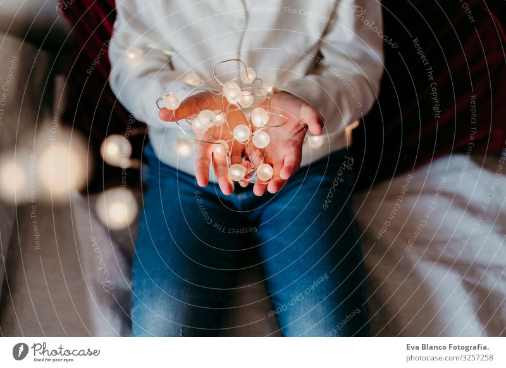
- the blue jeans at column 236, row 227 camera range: 23.4 in
